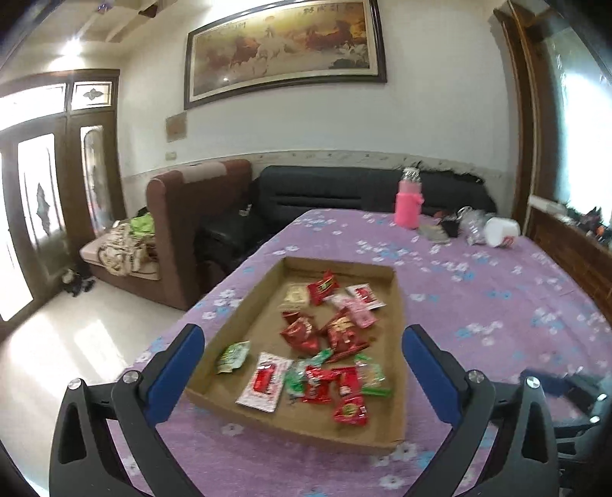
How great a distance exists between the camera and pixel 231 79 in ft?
5.260

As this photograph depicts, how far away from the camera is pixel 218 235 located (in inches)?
52.68

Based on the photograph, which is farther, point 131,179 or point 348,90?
point 131,179

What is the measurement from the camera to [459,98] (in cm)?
122.3

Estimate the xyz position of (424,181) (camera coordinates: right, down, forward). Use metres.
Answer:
(0.849, -0.535, 1.447)

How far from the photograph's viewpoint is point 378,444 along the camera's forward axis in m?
0.130

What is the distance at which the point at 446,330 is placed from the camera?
11.40 inches

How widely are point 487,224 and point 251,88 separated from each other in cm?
199.5

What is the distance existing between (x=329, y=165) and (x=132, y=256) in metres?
1.646

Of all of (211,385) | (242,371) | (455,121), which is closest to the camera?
(211,385)

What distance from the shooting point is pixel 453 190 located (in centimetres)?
136.5

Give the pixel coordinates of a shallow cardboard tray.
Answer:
[398, 344]

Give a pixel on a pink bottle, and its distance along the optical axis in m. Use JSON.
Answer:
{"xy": [408, 202], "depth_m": 0.638}

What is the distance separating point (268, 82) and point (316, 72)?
0.413 meters

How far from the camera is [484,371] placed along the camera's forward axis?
8.19 inches

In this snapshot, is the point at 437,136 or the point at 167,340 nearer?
the point at 167,340

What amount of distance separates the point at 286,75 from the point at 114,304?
7.854 feet

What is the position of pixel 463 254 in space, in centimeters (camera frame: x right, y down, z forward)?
(41.6, -0.8, 51.2)

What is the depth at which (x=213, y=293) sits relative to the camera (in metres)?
0.388
